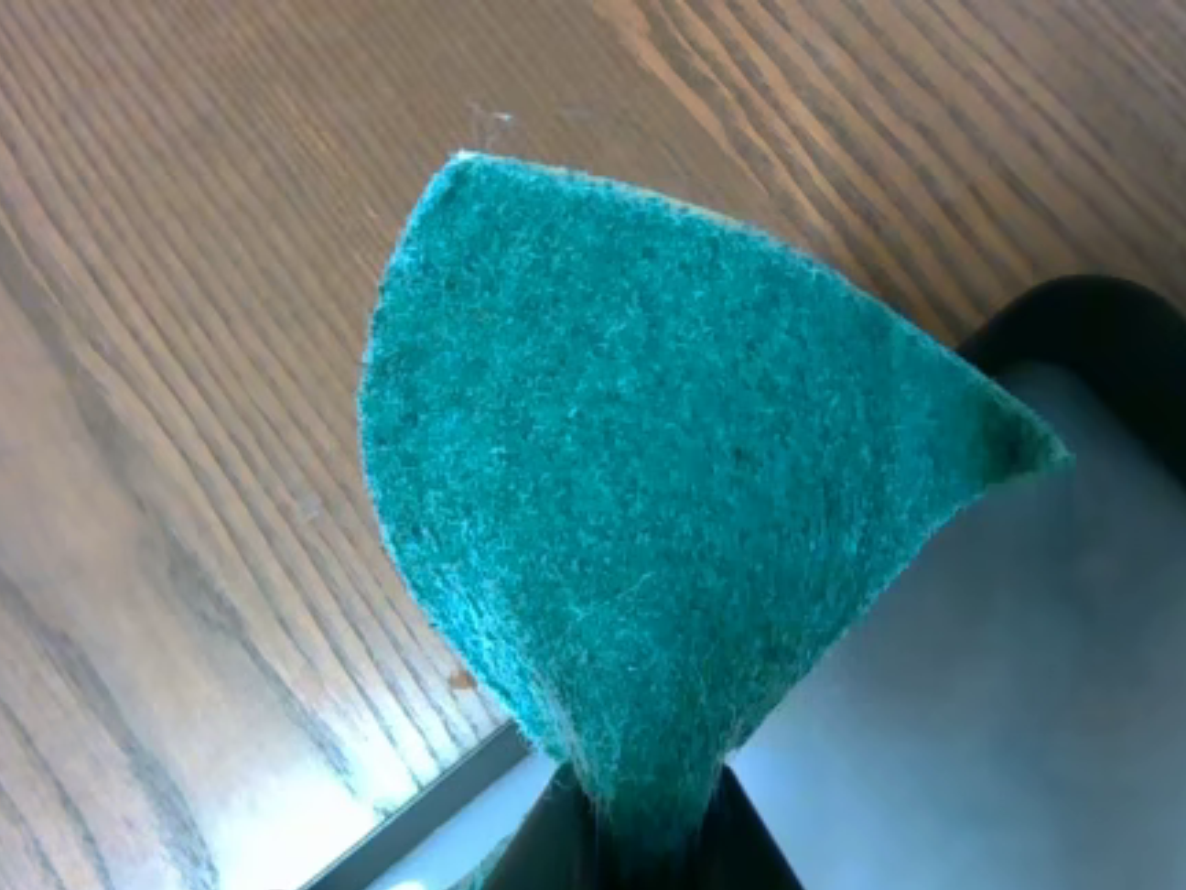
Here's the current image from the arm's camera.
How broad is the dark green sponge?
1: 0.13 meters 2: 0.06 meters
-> 2
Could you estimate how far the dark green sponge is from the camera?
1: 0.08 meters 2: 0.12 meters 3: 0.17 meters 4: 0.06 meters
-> 1
